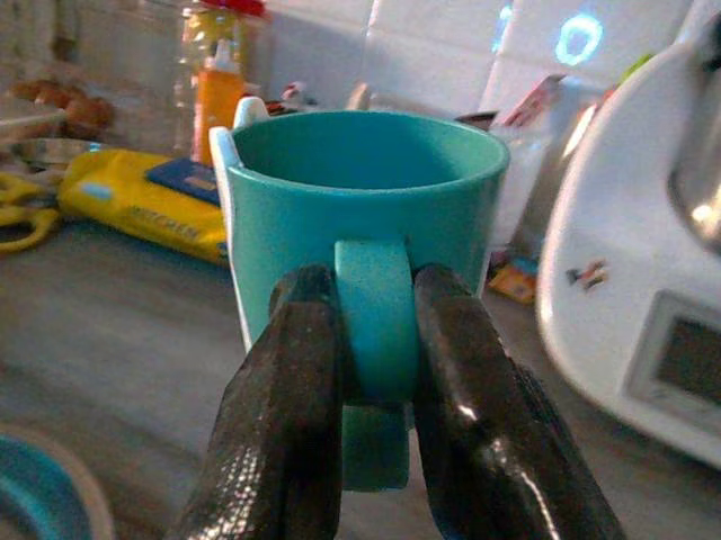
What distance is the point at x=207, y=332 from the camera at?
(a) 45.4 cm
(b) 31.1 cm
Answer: (b) 31.1 cm
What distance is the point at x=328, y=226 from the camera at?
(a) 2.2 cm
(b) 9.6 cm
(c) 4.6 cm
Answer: (b) 9.6 cm
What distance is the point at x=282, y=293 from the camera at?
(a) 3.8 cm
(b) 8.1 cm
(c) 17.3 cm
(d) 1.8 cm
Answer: (b) 8.1 cm
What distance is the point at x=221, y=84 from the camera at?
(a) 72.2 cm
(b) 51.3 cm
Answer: (b) 51.3 cm
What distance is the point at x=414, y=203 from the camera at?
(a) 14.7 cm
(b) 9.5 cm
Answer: (b) 9.5 cm
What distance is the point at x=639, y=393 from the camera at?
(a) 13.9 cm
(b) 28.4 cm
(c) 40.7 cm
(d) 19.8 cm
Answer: (b) 28.4 cm
